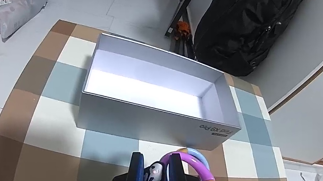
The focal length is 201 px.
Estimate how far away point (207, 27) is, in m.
0.60
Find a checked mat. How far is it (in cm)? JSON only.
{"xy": [31, 149], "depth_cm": 17.2}
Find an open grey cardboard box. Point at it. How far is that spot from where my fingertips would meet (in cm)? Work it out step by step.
Where the fingertips would meet: at (154, 163), depth ≈ 13.1 cm
Open grey cardboard box: at (155, 114), depth ≈ 19.0 cm
Forward = object depth − fingertip depth = 19.0 − 13.1 = 5.9 cm
Right of the fingertips ≈ 0.1 cm
Down from the fingertips ≈ -3.2 cm
Distance = √(forward² + right² + down²) = √(5.9² + 0.1² + (-3.2)²) = 6.7 cm
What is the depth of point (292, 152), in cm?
75.2
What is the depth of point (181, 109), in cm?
28.4
